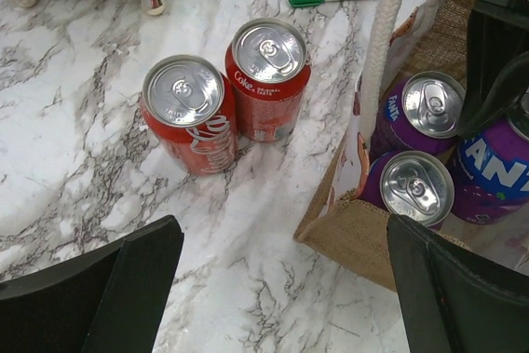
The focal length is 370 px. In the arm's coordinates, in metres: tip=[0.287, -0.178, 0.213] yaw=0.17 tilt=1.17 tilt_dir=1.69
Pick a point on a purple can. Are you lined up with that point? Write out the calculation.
Purple can: at (416, 119)
Going straight down, the gripper lands at: (269, 260)
Offset right in the picture ≈ 0.102 m
Offset up in the picture ≈ 0.090 m
Picture right, in the arm's axes = (cos(yaw), sin(yaw)) = (cos(0.17), sin(0.17)) = (0.986, 0.169)
Picture up, in the arm's axes = (-sin(yaw), cos(yaw)) = (-0.169, 0.986)
Move = offset right · picture right + offset up · picture up = 0.102 · (0.986, 0.169) + 0.090 · (-0.169, 0.986) = (0.085, 0.106) m
New position = tip + move = (0.287, -0.178) + (0.085, 0.106) = (0.372, -0.072) m
Length of the move = √(0.085² + 0.106²) = 0.136 m
Lined up (within 0.02 m)? 0.136 ≥ 0.02, so no
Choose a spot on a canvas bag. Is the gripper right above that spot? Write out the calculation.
Canvas bag: at (342, 226)
Going straight down, the gripper lands at: (269, 260)
Offset right in the picture ≈ 0.046 m
Offset up in the picture ≈ 0.014 m
Picture right, in the arm's axes = (cos(yaw), sin(yaw)) = (cos(0.17), sin(0.17)) = (0.986, 0.169)
Picture up, in the arm's axes = (-sin(yaw), cos(yaw)) = (-0.169, 0.986)
Move = offset right · picture right + offset up · picture up = 0.046 · (0.986, 0.169) + 0.014 · (-0.169, 0.986) = (0.043, 0.022) m
New position = tip + move = (0.287, -0.178) + (0.043, 0.022) = (0.330, -0.156) m
Length of the move = √(0.043² + 0.022²) = 0.048 m
Lined up (within 0.02 m)? 0.048 ≥ 0.02, so no
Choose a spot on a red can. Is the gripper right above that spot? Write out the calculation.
Red can: at (267, 68)
Going straight down, the gripper lands at: (269, 260)
Offset right in the picture ≈ -0.006 m
Offset up in the picture ≈ 0.124 m
Picture right, in the arm's axes = (cos(yaw), sin(yaw)) = (cos(0.17), sin(0.17)) = (0.986, 0.169)
Picture up, in the arm's axes = (-sin(yaw), cos(yaw)) = (-0.169, 0.986)
Move = offset right · picture right + offset up · picture up = -0.006 · (0.986, 0.169) + 0.124 · (-0.169, 0.986) = (-0.027, 0.121) m
New position = tip + move = (0.287, -0.178) + (-0.027, 0.121) = (0.260, -0.057) m
Length of the move = √((-0.027)² + 0.121²) = 0.124 m
Lined up (within 0.02 m)? 0.124 ≥ 0.02, so no
